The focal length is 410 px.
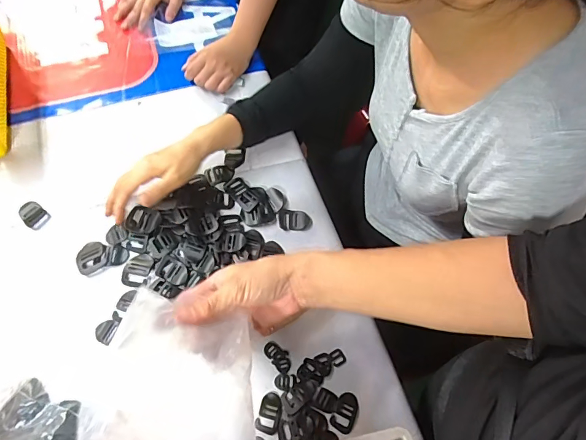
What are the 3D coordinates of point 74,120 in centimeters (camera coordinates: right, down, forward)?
(-34.9, -15.8, 65.6)

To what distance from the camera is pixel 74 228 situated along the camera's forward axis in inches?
22.46

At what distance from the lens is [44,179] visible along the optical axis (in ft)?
2.005

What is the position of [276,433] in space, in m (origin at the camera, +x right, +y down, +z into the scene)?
(-0.019, 0.242, 0.466)

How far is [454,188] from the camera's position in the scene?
0.437m

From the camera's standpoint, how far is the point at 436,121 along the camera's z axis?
1.435 ft

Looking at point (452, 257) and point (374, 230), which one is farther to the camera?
point (374, 230)

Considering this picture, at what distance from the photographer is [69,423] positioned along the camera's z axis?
17.59 inches

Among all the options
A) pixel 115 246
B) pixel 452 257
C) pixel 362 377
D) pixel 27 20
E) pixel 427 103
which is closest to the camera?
pixel 452 257

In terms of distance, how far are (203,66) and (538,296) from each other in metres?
0.572

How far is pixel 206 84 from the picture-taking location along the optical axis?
26.34 inches

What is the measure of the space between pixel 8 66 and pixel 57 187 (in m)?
0.269

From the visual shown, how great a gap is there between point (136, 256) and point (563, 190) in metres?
0.486

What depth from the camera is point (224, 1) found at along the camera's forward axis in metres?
0.780

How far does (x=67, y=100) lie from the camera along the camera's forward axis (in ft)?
2.163

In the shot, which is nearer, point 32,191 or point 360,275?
point 360,275

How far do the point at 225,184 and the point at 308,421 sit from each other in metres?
0.334

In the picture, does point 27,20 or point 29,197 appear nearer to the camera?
point 29,197

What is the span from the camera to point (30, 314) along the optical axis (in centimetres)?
52.1

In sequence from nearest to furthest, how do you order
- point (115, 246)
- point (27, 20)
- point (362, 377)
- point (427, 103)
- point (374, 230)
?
point (427, 103) → point (362, 377) → point (115, 246) → point (374, 230) → point (27, 20)

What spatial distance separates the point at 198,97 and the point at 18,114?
0.288 m

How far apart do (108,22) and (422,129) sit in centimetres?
60.7

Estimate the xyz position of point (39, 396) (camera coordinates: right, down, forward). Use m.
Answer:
(-0.286, 0.199, 0.464)
